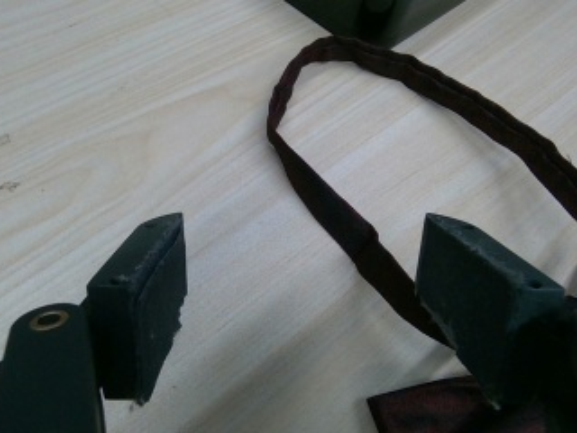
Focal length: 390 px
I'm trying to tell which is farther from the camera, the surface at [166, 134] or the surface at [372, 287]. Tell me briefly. The surface at [166, 134] lies farther out.
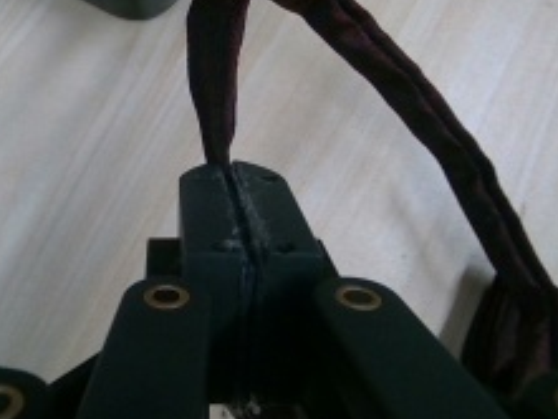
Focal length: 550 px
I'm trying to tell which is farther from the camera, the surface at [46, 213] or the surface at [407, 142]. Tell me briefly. The surface at [407, 142] lies farther out.
